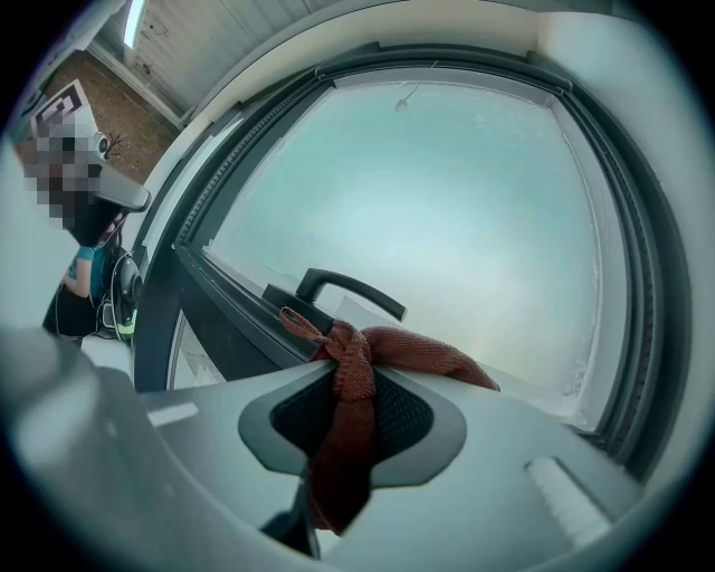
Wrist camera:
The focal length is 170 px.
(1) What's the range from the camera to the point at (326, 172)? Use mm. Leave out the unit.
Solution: 289
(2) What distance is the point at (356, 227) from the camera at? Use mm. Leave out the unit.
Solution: 232
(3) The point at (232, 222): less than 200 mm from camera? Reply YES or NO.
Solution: NO
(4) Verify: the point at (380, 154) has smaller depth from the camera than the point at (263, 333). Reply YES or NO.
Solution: NO
